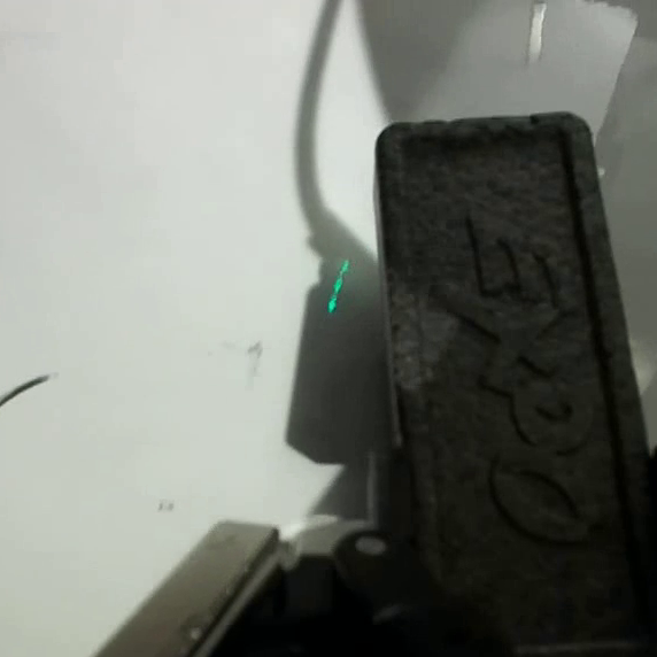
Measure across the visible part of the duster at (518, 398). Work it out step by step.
Actual span ≈ 4.7 cm
Endpoints: (393, 420), (634, 378)
Span in the image = √((634 - 393)² + (420 - 378)²) = 245 px
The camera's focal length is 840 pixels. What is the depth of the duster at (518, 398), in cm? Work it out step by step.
Depth = focal length · actual span / span in the image = 840 · 4.7 / 245 = 16.1 cm
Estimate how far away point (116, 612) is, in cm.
19.7
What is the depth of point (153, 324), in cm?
23.3
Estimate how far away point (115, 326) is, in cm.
23.3
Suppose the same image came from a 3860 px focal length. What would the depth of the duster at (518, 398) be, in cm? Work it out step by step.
Depth = focal length · actual span / span in the image = 3860 · 4.7 / 245 = 74.0 cm
